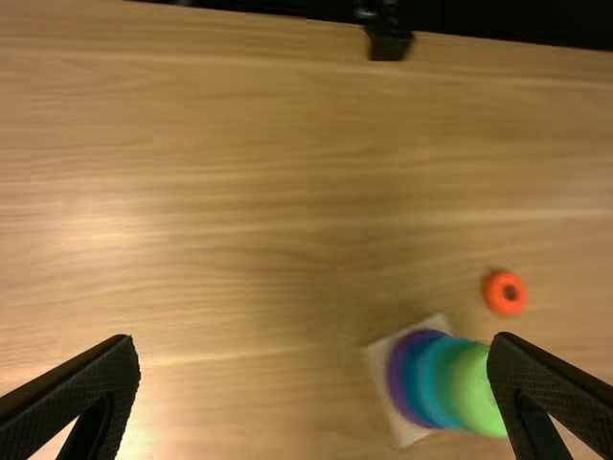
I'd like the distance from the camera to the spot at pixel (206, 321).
313mm.

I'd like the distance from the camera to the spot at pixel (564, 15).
534mm.

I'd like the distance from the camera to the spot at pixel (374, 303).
349mm.

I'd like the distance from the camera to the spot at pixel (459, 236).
389mm.

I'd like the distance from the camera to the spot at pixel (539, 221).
417mm.

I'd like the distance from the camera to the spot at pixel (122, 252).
314mm.

